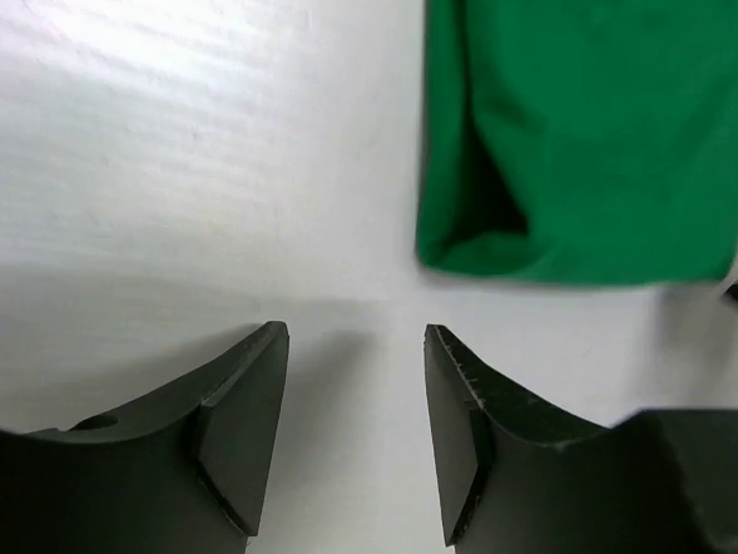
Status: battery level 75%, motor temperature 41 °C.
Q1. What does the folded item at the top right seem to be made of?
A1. It seems to be made of soft fabric.

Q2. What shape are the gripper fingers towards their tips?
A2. Tapered, narrowing towards the tips

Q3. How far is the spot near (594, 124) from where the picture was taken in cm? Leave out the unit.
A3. 19.9

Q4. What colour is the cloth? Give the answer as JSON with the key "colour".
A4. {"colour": "green"}

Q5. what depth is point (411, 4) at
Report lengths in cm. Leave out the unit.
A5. 15.4

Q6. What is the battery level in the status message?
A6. The battery level is 75%.

